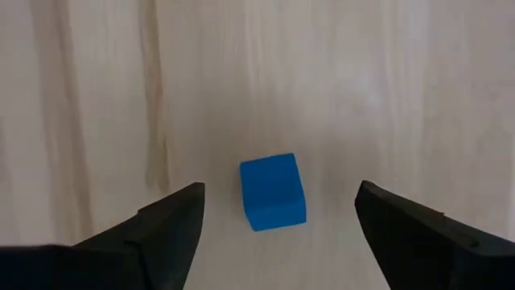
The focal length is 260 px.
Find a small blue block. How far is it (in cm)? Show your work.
Location: (273, 192)
Edge pixels: (266, 157), (278, 227)
Apparent size = sqrt((278 - 266)^2 + (227 - 157)^2) = 71 px
Physical size: about 3.7 cm
Depth = focal length * physical size / apparent size = 260 * 3.7 / 71 = 13.5 cm
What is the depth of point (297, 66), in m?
0.141
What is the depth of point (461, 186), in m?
0.144
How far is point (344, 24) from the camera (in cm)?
13.9
